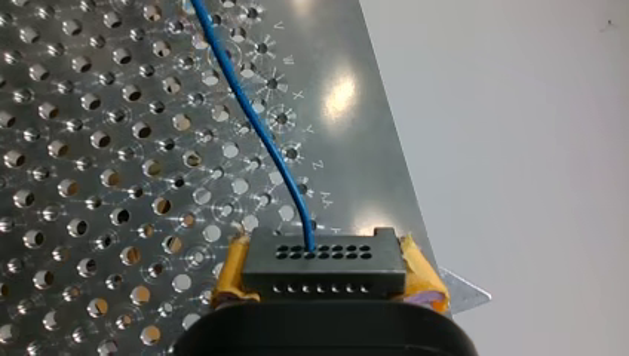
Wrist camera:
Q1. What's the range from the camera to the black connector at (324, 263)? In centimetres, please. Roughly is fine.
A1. 11 centimetres

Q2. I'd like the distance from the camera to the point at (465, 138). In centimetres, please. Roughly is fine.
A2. 28 centimetres

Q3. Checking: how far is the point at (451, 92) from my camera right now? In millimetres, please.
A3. 278 millimetres

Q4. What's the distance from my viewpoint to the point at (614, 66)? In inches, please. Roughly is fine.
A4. 12 inches

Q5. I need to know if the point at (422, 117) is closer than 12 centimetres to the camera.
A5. No

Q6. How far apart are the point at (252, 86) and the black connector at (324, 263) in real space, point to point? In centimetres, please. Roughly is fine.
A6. 15 centimetres

